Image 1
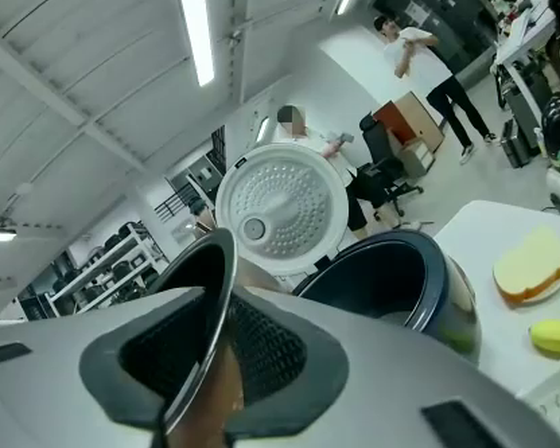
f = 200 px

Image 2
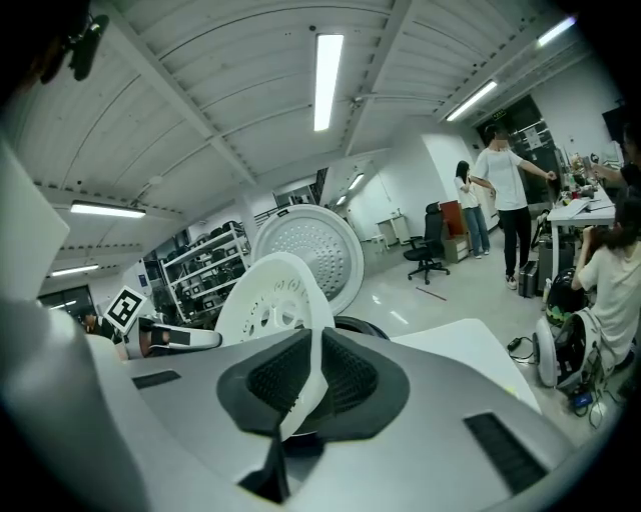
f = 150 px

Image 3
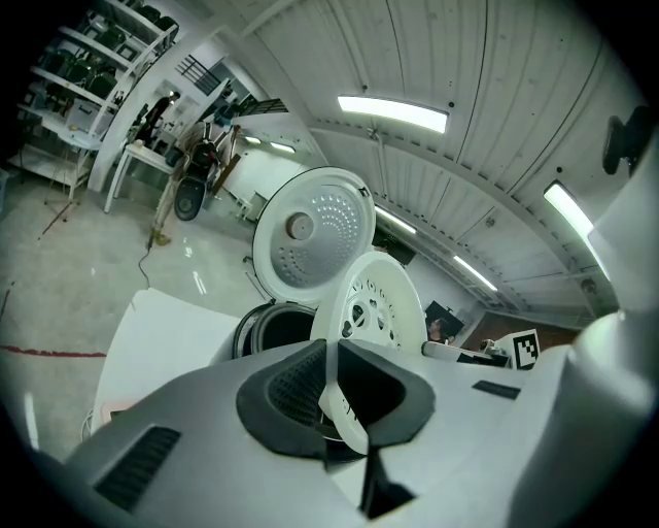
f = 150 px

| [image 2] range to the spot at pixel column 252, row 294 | 0.7 feet |
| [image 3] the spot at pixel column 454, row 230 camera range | 8.8 feet |
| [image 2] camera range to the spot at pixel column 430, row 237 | 6.7 feet |
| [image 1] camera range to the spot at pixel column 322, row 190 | 1.4 feet |
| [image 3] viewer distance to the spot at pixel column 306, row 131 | 8.4 feet |
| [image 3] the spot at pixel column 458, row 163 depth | 4.6 feet |
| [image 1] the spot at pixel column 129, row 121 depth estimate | 5.8 feet |
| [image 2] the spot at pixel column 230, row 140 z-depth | 5.4 feet |
